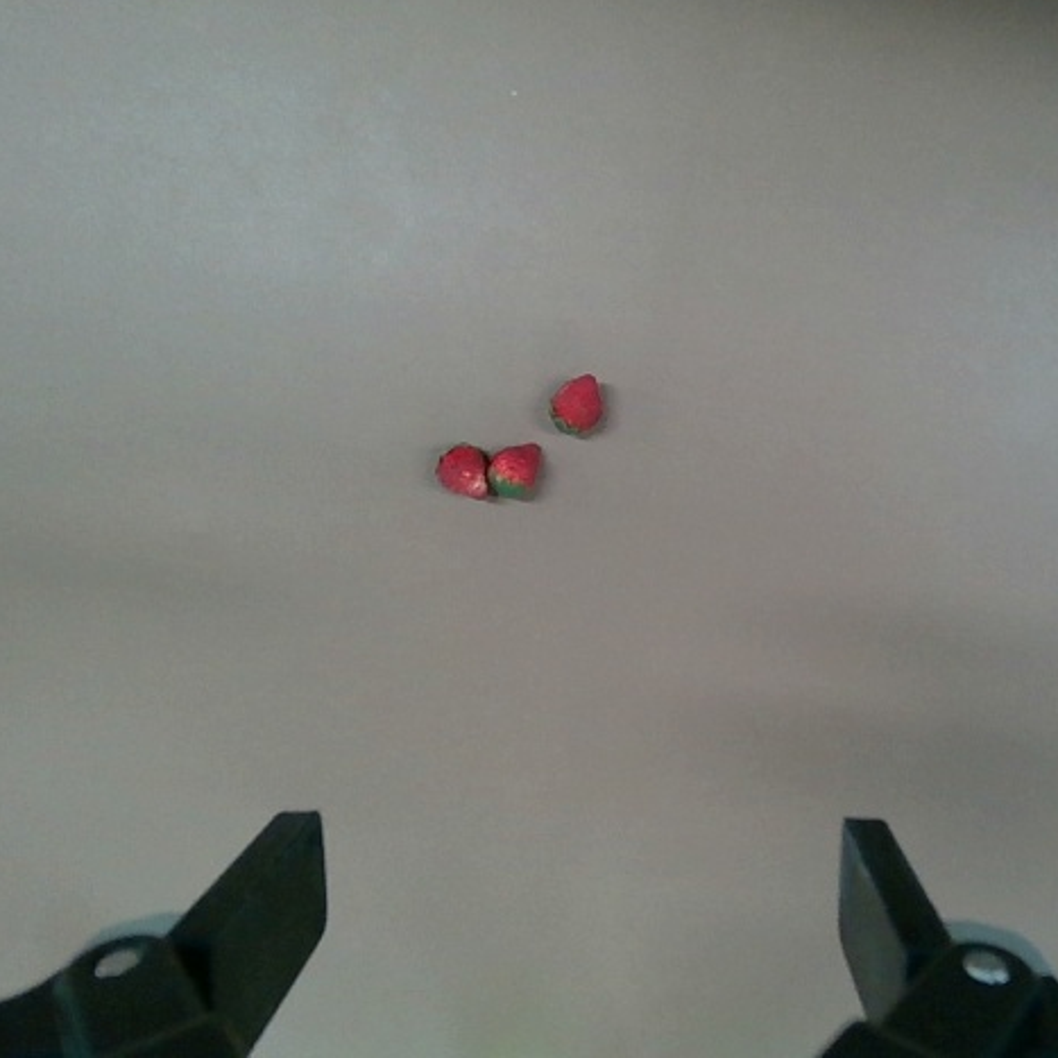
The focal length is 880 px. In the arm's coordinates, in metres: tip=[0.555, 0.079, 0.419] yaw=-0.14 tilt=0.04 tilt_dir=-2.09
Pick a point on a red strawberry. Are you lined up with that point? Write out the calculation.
Red strawberry: pixel (576, 411)
Going straight down, the gripper lands at: (634, 513)
Error right in the picture ~ -0.035 m
Error up in the picture ~ 0.069 m
Picture right, in the arm's axes = (cos(yaw), sin(yaw)) = (cos(-0.14), sin(-0.14)) = (0.990, -0.140)
Picture up, in the arm's axes = (-sin(yaw), cos(yaw)) = (0.140, 0.990)
Move = error right * picture right + error up * picture up = -0.035 * (0.990, -0.140) + 0.069 * (0.140, 0.990) = (-0.025, 0.073) m
Goal = tip + move = (0.555, 0.079) + (-0.025, 0.073) = (0.530, 0.152) m
Length of the move = sqrt((-0.025)**2 + 0.073**2) = 0.077 m
Lined up (within 0.02 m)? 0.077 >= 0.02, so no
